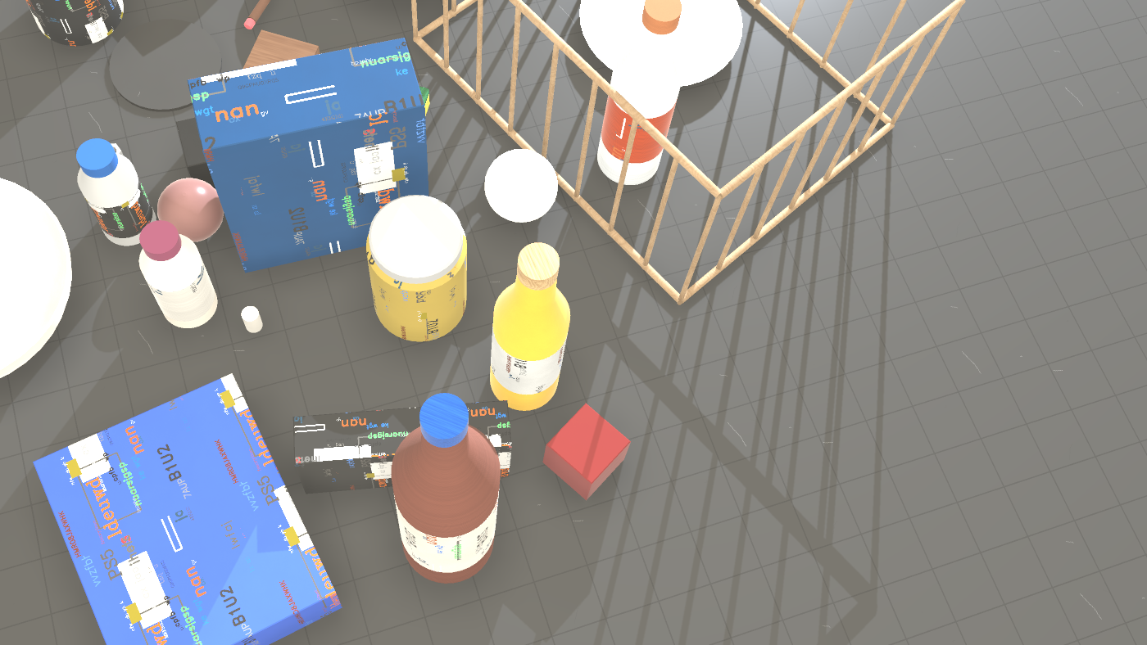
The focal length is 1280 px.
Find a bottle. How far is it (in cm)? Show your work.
Location: (113, 191)
Edge pixels: (88, 204), (138, 179)
Size in pixels = √((138 - 88)² + (204 - 179)²) = 56 px
Actual size ≈ 4.6 cm
Depth = focal length · actual size / size in pixels = 1280 · 4.6 / 56 = 105.1 cm
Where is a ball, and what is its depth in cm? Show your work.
Location: (191, 208)
Edge pixels: (166, 188), (219, 226)
Size in pixels = √((219 - 166)² + (226 - 188)²) = 65 px
Actual size ≈ 5.5 cm
Depth = focal length · actual size / size in pixels = 1280 · 5.5 / 65 = 108.3 cm
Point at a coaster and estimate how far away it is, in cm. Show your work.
Location: (162, 63)
Edge pixels: (129, 102), (197, 25)
Size in pixels = √((197 - 129)² + (102 - 25)²) = 103 px
Actual size ≈ 10.2 cm
Depth = focal length · actual size / size in pixels = 1280 · 10.2 / 103 = 126.8 cm
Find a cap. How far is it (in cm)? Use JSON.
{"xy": [251, 319], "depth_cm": 109.6}
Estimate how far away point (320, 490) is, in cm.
106.0
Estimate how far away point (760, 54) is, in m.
1.284
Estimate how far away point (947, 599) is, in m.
1.072
